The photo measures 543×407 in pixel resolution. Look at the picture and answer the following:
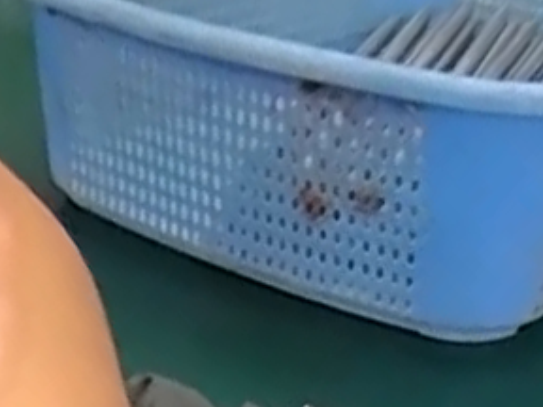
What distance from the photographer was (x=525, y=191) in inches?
13.29

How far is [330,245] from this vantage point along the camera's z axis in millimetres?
369

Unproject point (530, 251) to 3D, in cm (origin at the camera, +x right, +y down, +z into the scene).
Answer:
(7.6, 1.4, 35.3)

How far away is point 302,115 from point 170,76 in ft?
0.155

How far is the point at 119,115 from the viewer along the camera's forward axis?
39.6 centimetres

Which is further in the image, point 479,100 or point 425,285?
point 425,285

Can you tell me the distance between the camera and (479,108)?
315mm

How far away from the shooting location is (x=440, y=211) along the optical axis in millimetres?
346

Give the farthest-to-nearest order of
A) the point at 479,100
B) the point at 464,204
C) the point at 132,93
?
the point at 132,93, the point at 464,204, the point at 479,100

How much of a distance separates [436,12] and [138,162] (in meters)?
0.256

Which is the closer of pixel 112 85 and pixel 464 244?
pixel 464 244

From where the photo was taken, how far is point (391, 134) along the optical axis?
1.091ft

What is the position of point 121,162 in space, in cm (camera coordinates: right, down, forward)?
(-5.0, -1.3, 40.7)

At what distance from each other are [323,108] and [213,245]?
7.4 cm

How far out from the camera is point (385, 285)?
0.365m

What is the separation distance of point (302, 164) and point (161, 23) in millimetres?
58

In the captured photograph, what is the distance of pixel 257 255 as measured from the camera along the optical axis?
38.5 centimetres

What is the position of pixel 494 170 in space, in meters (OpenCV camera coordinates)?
(0.062, -0.009, 0.333)

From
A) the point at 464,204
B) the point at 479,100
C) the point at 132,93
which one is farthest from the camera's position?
the point at 132,93

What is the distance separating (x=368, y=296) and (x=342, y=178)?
0.041m

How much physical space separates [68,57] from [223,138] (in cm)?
6.9

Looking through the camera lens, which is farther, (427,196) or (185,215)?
(185,215)

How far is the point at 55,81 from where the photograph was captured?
415mm
